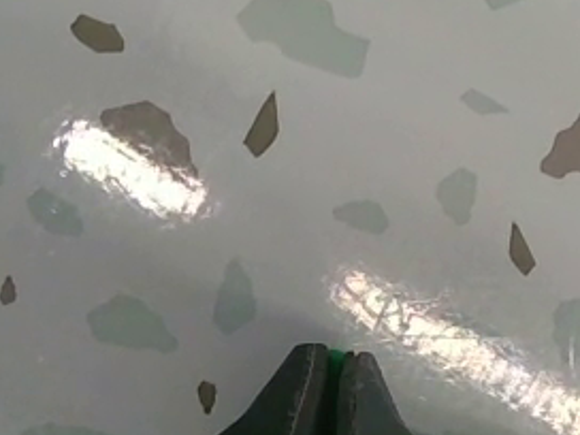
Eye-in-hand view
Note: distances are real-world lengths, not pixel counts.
1. What's the spatial distance between the point at (x=182, y=26) and the point at (x=497, y=180)? Answer in a sentence.
The straight-line distance between the point at (x=182, y=26) and the point at (x=497, y=180) is 6.9 cm.
2. Length of the straight line joining the point at (x=73, y=77) and the point at (x=414, y=167)? Answer in a sentence.
In the real scene, the point at (x=73, y=77) and the point at (x=414, y=167) are separated by 6.8 cm, point to point.
3. Tell me if the point at (x=444, y=60) is beyond 8 cm from the camera.
Yes.
4. From this vantage point, how far off is the point at (x=73, y=77)? Answer in a sentence.
Along the camera's viewing axis, the point at (x=73, y=77) is 16.4 cm out.
